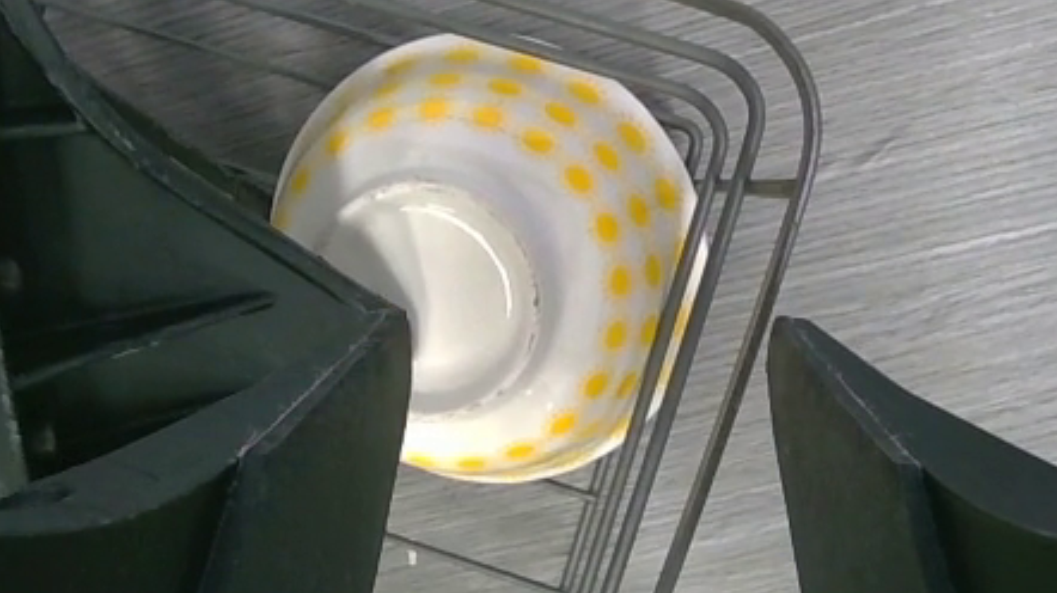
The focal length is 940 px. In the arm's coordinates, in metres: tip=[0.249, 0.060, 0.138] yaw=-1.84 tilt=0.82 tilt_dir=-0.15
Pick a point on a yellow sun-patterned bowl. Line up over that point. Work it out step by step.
Yellow sun-patterned bowl: pixel (493, 190)
Where the gripper would land: (623, 290)
Gap right in the picture ≈ -0.026 m
Gap up in the picture ≈ 0.022 m
Picture right, in the arm's axes = (cos(yaw), sin(yaw)) = (cos(-1.84), sin(-1.84)) = (-0.266, -0.964)
Picture up, in the arm's axes = (-sin(yaw), cos(yaw)) = (0.964, -0.266)
Move = gap right × picture right + gap up × picture up = -0.026 × (-0.266, -0.964) + 0.022 × (0.964, -0.266) = (0.028, 0.019) m
Target = tip + move = (0.249, 0.060) + (0.028, 0.019) = (0.277, 0.079) m
Distance to move = √(0.028² + 0.019²) = 0.034 m
Lined up before moving (within 0.02 m)? 0.034 ≥ 0.02, so no
